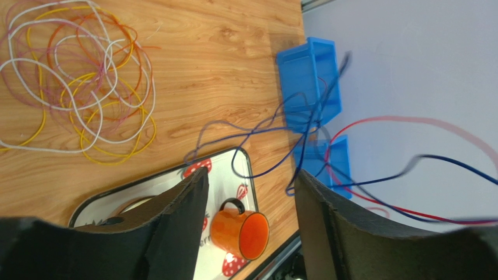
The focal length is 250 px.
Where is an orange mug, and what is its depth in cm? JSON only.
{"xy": [239, 226], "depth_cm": 45.3}
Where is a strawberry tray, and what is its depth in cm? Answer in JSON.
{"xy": [218, 265], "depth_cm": 51.6}
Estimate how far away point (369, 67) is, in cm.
77.8
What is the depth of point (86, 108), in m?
0.345
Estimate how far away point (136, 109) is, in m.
0.399
